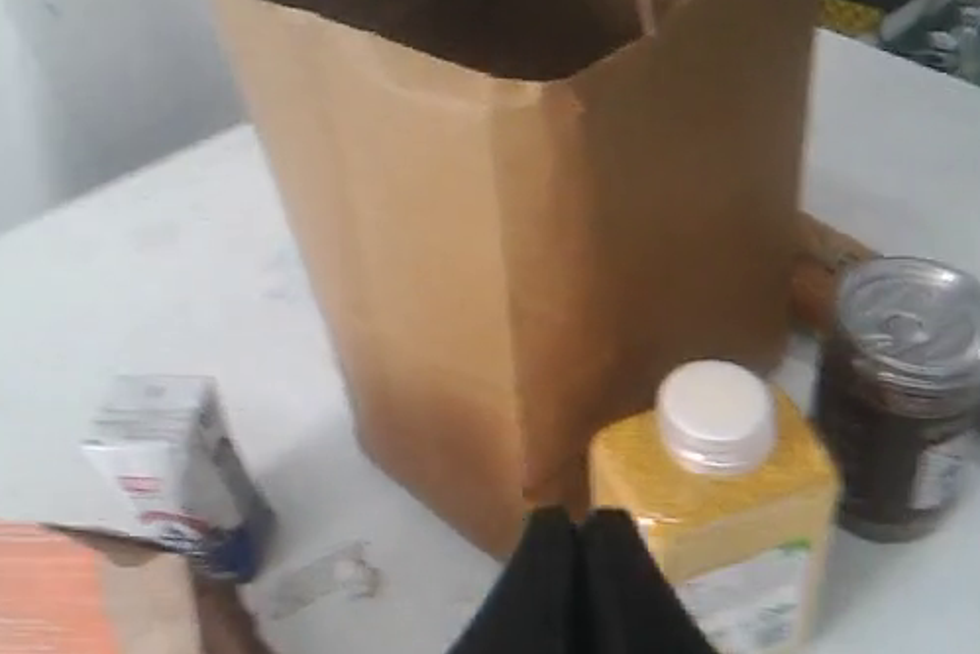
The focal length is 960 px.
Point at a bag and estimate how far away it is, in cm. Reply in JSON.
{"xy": [541, 191], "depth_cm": 31.0}
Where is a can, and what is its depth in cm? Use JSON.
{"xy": [916, 342], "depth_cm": 41.2}
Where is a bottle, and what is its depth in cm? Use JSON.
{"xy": [723, 476], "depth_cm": 33.4}
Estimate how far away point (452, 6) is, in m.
0.48
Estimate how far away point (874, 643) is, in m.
0.43
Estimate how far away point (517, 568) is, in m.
0.10
